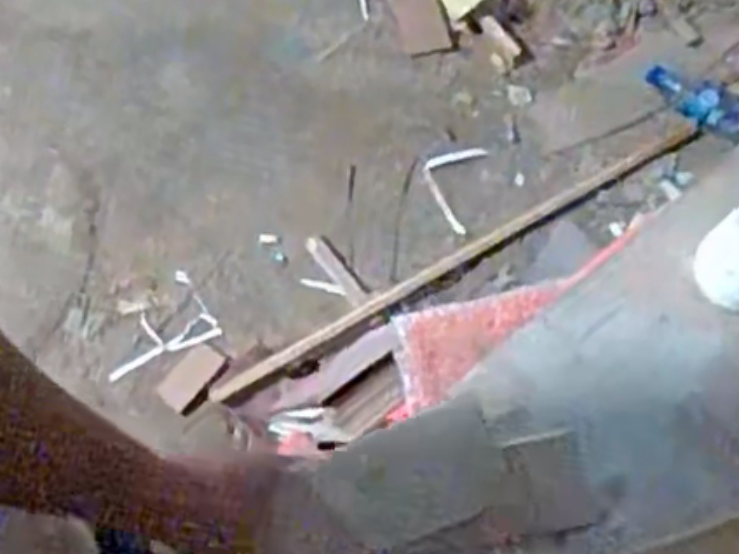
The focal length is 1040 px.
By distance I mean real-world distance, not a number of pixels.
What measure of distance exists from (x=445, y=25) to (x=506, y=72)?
0.418ft

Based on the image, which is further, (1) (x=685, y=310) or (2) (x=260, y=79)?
(2) (x=260, y=79)

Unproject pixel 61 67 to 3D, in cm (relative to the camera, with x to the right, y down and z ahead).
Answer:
(-50.0, -34.2, 164.1)

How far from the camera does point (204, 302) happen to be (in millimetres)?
1496

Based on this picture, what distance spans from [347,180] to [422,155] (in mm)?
124

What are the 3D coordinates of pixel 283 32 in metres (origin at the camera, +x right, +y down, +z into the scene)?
(-0.141, -0.400, 1.678)

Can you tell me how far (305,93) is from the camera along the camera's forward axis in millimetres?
1661

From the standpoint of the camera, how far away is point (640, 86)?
5.596ft

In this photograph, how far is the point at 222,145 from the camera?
1.61 meters

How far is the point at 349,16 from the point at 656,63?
19.48 inches

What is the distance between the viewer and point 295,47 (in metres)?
1.67

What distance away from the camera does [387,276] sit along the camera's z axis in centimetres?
155.3

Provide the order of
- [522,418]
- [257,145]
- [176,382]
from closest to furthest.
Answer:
[522,418], [176,382], [257,145]

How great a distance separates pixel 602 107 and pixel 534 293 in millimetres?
916

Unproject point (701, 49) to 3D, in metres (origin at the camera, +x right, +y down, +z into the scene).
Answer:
(0.524, -0.364, 1.714)

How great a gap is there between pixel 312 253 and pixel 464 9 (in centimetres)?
49.8

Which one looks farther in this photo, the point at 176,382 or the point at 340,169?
the point at 340,169

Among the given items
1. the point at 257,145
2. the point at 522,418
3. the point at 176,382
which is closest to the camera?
the point at 522,418

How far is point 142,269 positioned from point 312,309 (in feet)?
0.86

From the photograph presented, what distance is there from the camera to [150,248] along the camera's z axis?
152.3 cm

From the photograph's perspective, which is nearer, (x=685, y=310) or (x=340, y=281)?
(x=685, y=310)

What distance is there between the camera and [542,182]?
162.7 cm

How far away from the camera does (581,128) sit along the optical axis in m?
1.67
